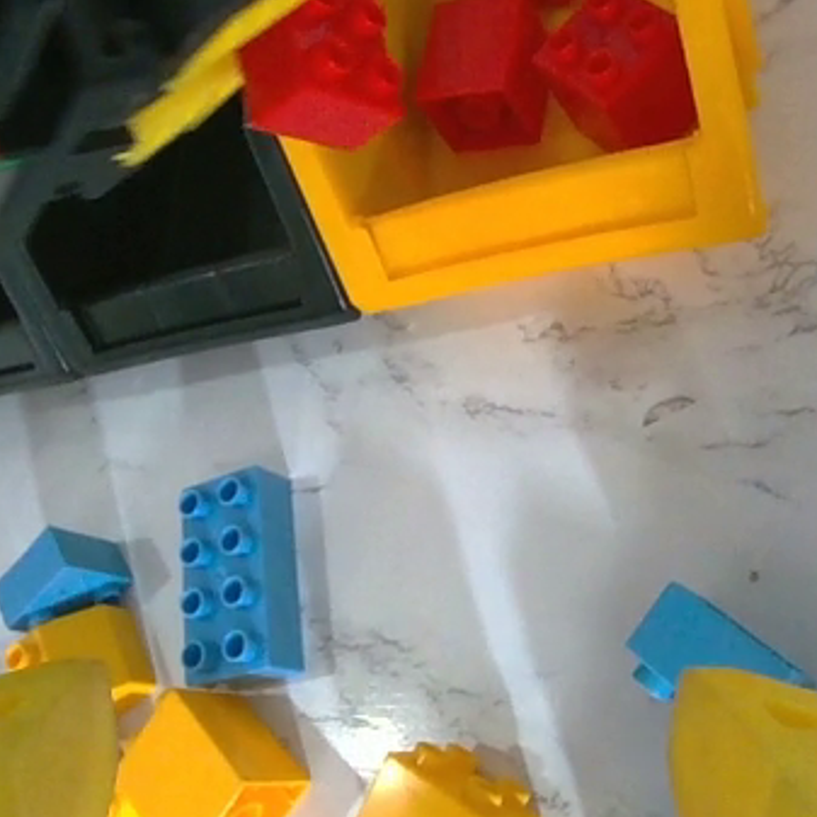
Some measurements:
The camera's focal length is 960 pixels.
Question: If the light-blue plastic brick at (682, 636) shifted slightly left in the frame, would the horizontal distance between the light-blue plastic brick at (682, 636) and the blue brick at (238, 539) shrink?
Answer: yes

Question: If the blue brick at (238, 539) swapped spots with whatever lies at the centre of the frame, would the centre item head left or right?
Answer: left

